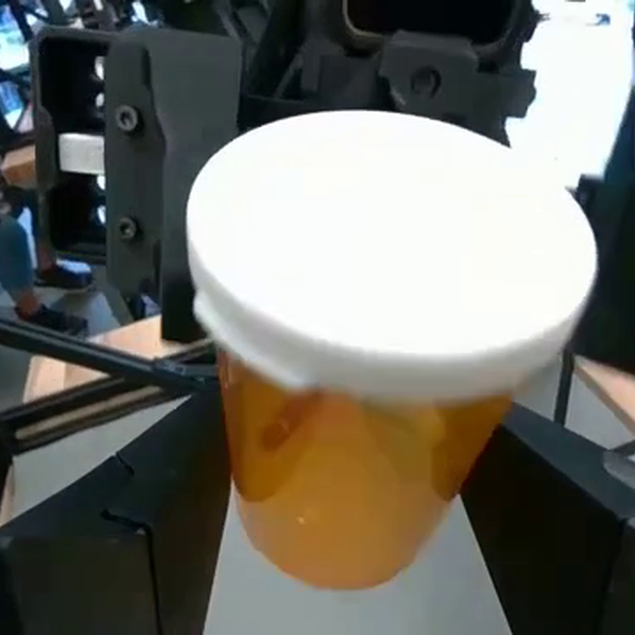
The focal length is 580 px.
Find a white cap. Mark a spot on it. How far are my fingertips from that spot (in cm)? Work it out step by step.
Where the fingertips would meet: pixel (355, 413), depth ≈ 10.9 cm
White cap: pixel (395, 253), depth ≈ 5.6 cm
Forward = object depth - fingertip depth = 5.6 - 10.9 = -5.3 cm
Right of the fingertips ≈ -0.1 cm
Down from the fingertips ≈ -2.4 cm
Total distance = √(forward² + right² + down²) = √((-5.3)² + (-0.1)² + (-2.4)²) = 5.8 cm
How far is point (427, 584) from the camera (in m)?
0.45
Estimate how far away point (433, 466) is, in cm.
6.7
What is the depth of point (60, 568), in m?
0.04
